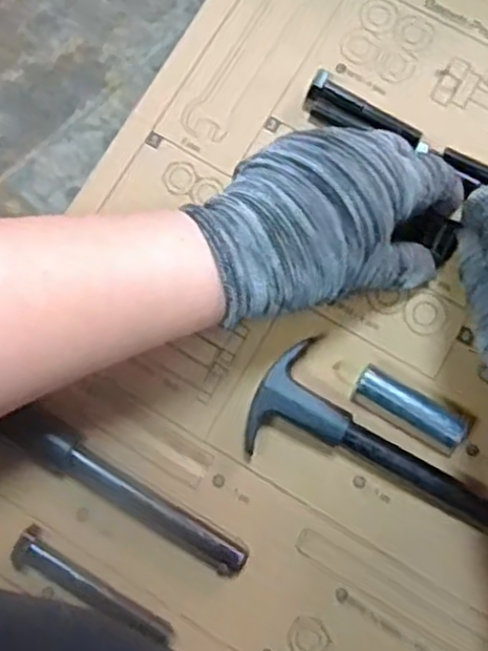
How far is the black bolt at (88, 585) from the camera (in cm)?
32.5
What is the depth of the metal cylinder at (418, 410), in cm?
34.4
